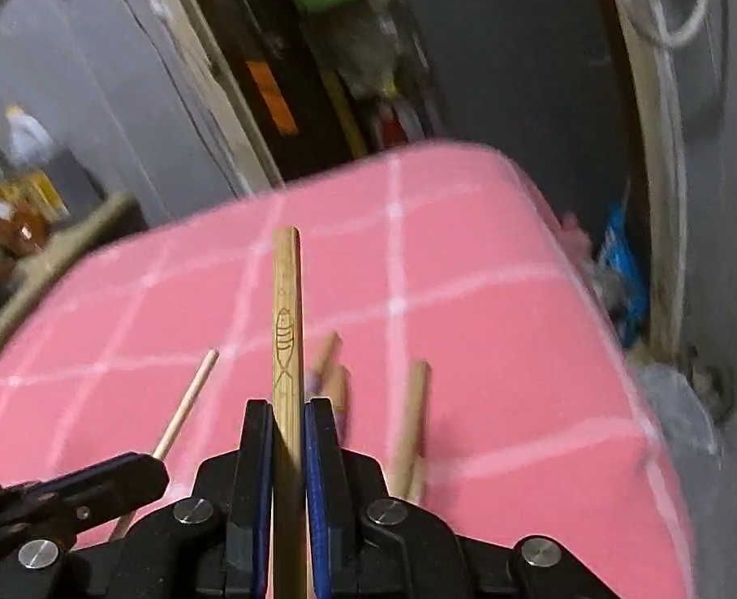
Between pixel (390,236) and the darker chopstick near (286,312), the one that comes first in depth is the darker chopstick near (286,312).
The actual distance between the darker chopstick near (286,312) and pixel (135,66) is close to 76.1 cm.
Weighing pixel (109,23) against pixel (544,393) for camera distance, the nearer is pixel (544,393).
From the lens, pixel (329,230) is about 36.3 cm away.
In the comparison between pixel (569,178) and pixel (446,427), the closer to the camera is pixel (446,427).
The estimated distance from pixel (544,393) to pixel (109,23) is 81.7 cm.
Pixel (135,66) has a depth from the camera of 69.0 cm.
